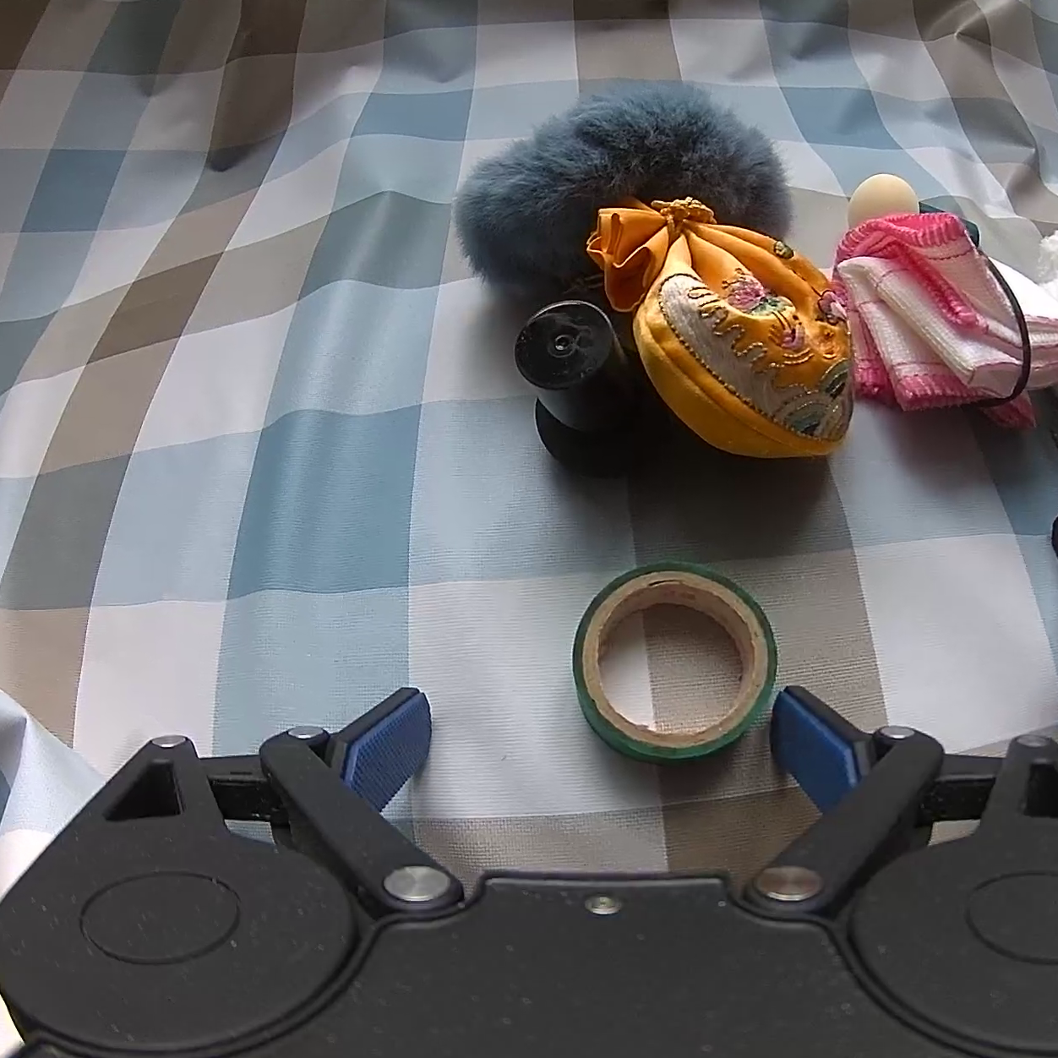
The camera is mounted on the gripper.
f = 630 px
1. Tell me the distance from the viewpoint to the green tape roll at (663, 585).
Approximately 6.0 in.
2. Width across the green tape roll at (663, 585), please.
Maybe 1.8 in.
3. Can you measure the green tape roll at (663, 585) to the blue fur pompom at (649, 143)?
Just about 4.9 in.
